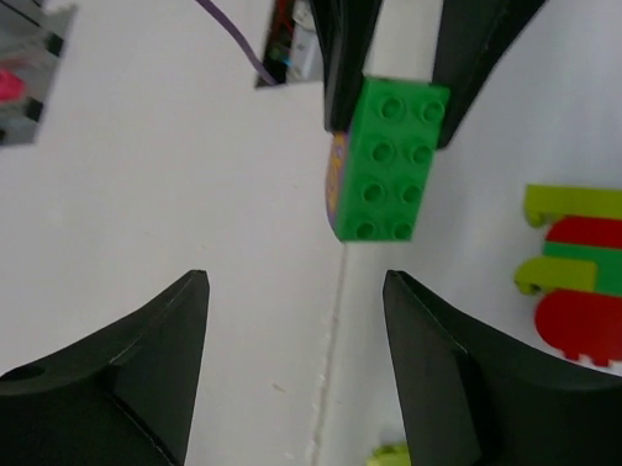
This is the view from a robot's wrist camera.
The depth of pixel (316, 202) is 44 cm.
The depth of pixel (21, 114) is 68 cm.
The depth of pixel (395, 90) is 17 cm.
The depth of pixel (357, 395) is 38 cm.
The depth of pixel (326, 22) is 17 cm.
